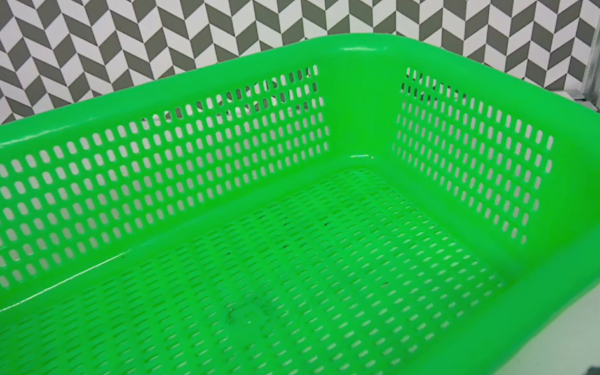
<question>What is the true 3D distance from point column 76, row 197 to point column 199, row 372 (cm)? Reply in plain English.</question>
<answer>Straight-line distance, point column 76, row 197 to point column 199, row 372: 13.0 centimeters.</answer>
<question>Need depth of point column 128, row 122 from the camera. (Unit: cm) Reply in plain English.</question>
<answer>From the lens, point column 128, row 122 is about 27.6 centimeters away.</answer>
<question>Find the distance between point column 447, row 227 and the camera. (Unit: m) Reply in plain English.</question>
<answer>From the viewpoint of this photo, point column 447, row 227 is 0.303 meters away.</answer>
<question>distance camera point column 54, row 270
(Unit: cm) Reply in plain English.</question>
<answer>Seen from the camera, point column 54, row 270 lies at a depth of 29.8 centimeters.</answer>
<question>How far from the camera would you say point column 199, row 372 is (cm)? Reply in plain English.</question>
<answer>Point column 199, row 372 is at a depth of 24.7 centimeters.</answer>
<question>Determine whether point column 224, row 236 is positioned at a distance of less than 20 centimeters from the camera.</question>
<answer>No.</answer>
